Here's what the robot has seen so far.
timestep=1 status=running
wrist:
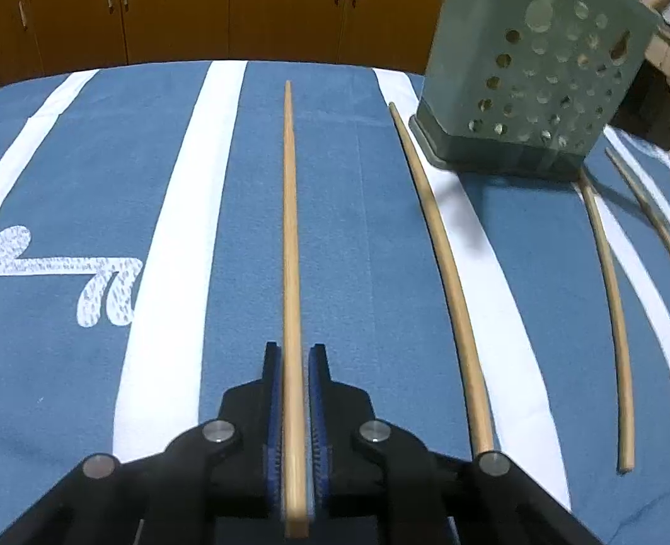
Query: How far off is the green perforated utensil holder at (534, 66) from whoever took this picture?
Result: 16.8 cm
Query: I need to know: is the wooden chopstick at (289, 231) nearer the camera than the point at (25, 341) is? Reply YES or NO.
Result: NO
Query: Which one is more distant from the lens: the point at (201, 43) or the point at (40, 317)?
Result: the point at (201, 43)
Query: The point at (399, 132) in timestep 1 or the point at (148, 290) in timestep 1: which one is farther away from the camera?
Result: the point at (399, 132) in timestep 1
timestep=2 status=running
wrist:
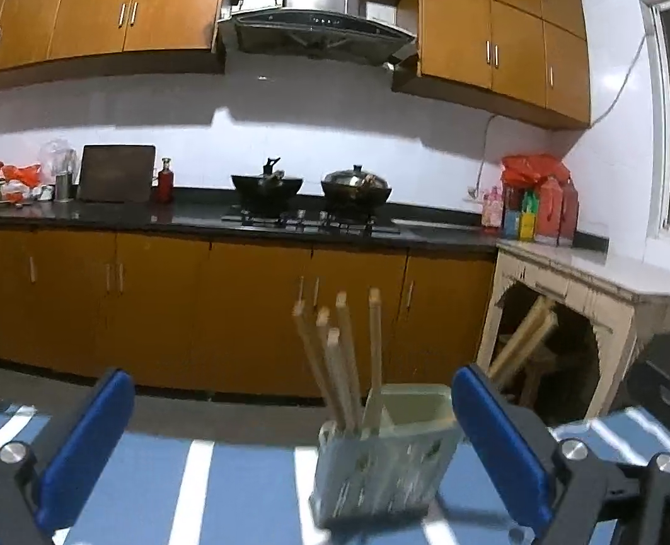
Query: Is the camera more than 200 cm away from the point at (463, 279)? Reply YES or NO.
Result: NO
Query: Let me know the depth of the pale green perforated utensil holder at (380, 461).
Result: 32.1 cm
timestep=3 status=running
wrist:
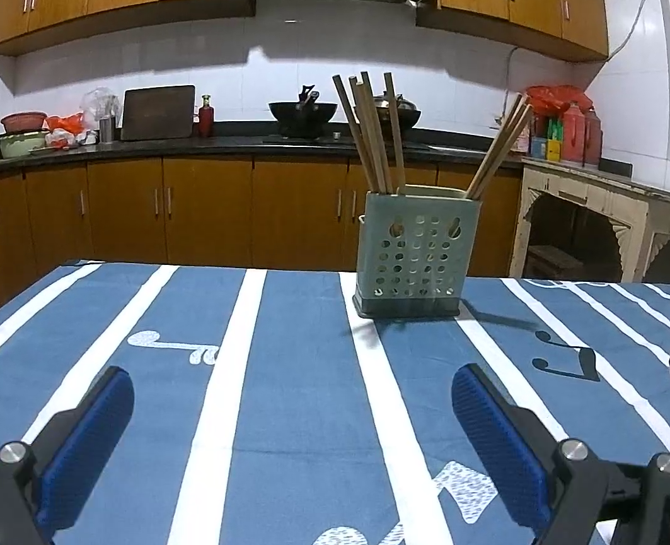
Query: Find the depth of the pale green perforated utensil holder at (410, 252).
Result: 42.9 cm
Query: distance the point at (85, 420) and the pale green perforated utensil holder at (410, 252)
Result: 38.5 cm
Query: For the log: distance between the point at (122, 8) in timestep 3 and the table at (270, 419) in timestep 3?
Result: 203.5 cm
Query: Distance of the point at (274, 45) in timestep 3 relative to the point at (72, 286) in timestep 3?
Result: 187.1 cm
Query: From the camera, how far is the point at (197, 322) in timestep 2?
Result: 145.9 cm
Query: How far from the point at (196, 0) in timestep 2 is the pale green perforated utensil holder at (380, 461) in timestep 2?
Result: 180.6 cm
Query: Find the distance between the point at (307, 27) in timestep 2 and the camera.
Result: 138.7 cm
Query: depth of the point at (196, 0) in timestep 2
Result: 131.4 cm
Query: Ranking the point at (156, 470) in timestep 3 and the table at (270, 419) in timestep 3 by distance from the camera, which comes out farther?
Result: the table at (270, 419) in timestep 3
